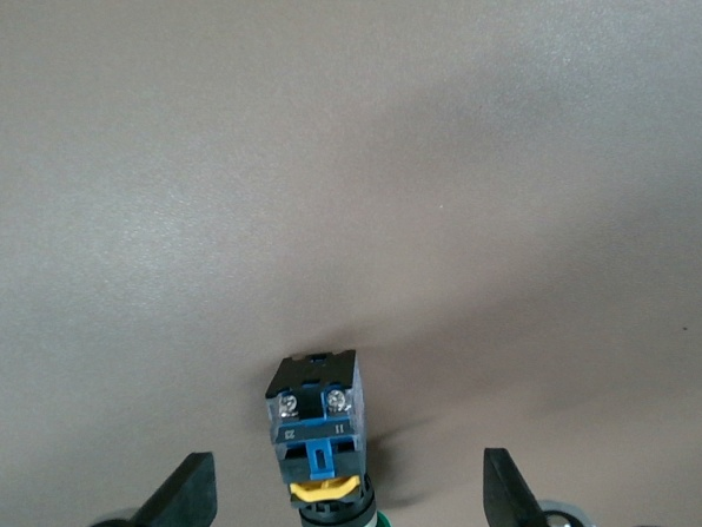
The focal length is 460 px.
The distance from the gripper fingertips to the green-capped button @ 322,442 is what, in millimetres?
24 mm, roughly.
